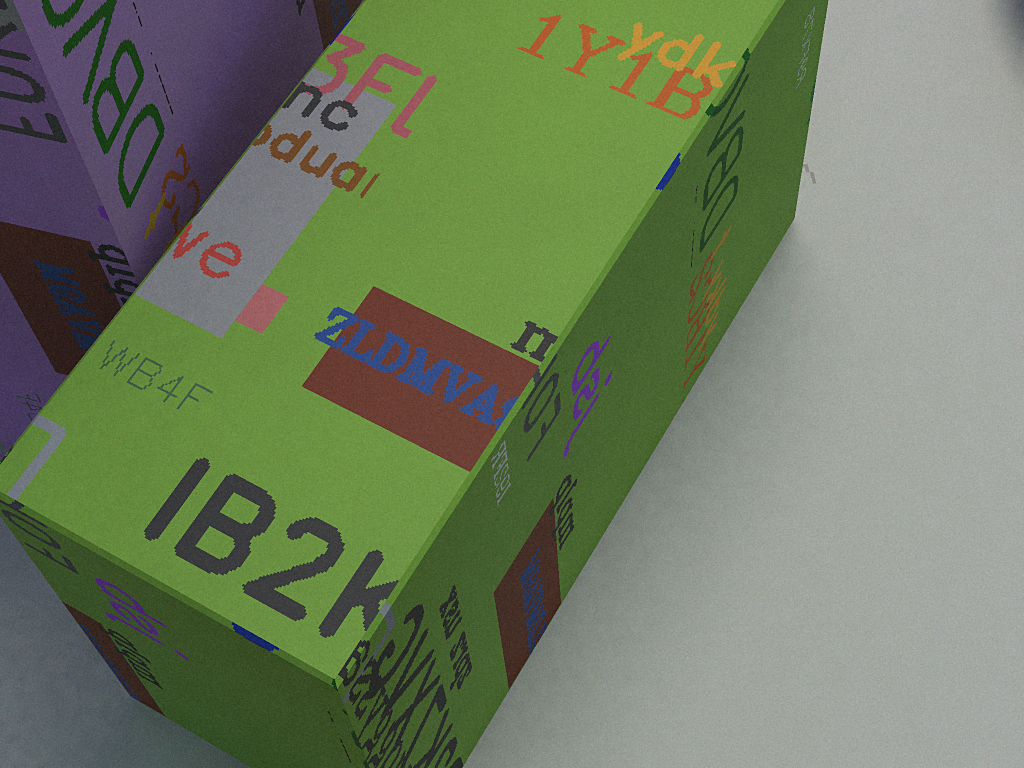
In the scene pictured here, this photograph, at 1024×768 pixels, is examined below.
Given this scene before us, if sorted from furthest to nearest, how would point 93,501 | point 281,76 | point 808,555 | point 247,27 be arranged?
point 808,555 > point 281,76 > point 247,27 > point 93,501

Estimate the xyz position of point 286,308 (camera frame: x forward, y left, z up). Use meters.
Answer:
(0.265, 0.034, 0.011)

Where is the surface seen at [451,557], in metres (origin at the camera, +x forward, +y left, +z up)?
(0.258, 0.009, -0.025)

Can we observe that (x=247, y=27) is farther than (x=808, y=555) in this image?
No

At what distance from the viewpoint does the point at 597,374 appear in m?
0.29

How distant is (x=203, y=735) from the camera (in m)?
0.33

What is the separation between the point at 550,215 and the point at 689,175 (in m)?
0.03

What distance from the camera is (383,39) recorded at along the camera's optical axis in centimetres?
28.9

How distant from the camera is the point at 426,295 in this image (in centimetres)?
26.5

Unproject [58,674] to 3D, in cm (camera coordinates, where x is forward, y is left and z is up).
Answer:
(33.7, 8.6, -5.5)

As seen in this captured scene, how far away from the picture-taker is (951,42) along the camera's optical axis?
15.71 inches

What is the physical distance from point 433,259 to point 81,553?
6.7 centimetres

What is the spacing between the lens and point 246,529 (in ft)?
0.81

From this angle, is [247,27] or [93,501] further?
[247,27]

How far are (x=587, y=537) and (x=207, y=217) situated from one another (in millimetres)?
101

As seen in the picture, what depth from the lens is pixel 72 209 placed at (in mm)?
259

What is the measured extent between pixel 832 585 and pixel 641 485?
0.04 m

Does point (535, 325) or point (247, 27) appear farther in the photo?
point (247, 27)

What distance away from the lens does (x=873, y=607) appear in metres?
0.34

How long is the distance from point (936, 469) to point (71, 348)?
16.6 centimetres

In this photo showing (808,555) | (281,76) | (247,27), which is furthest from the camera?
(808,555)

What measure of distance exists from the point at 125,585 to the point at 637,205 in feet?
0.31

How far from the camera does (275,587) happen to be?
9.58 inches
